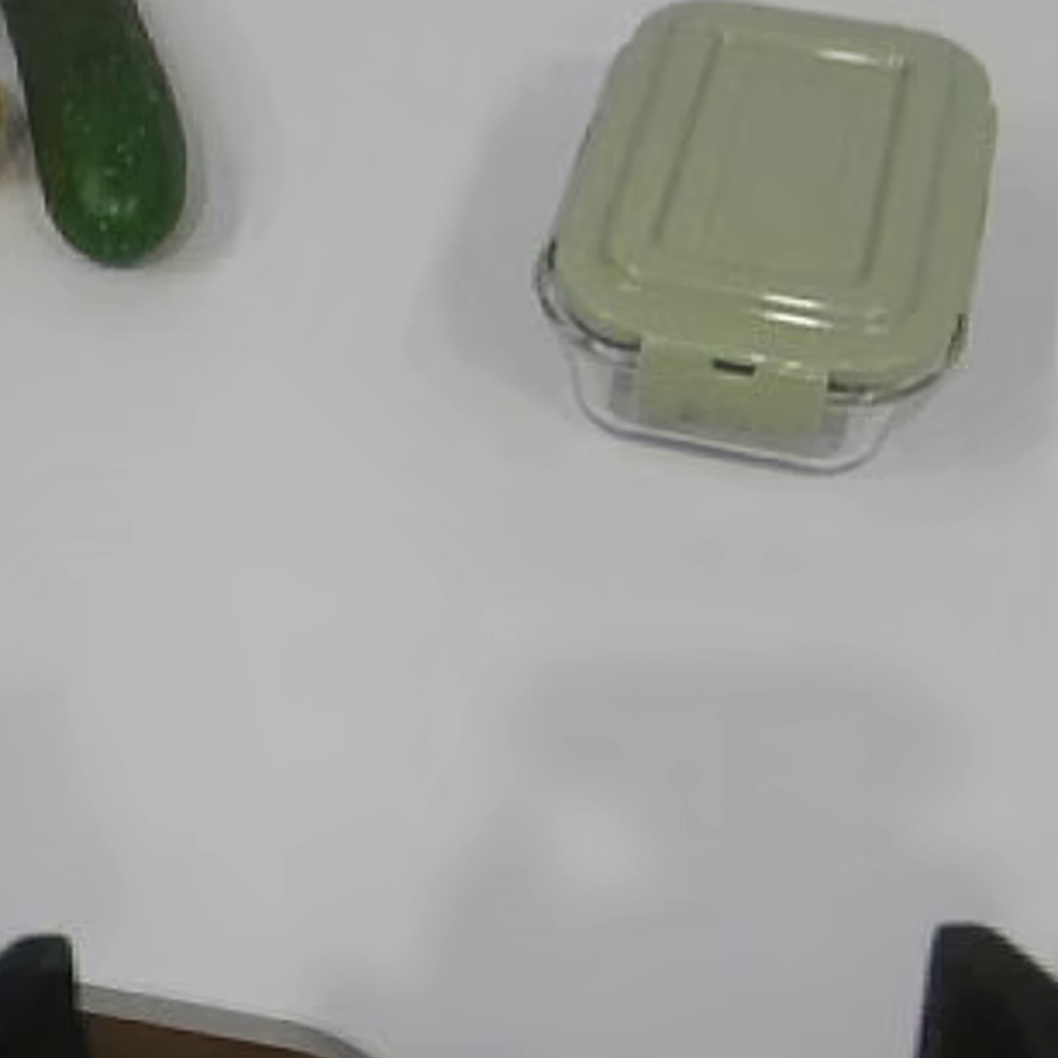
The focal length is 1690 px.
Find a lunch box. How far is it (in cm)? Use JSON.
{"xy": [777, 218], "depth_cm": 42.2}
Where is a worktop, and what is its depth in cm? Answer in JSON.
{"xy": [435, 618], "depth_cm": 42.3}
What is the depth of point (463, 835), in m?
0.39
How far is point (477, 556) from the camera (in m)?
0.43
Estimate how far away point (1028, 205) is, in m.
0.52
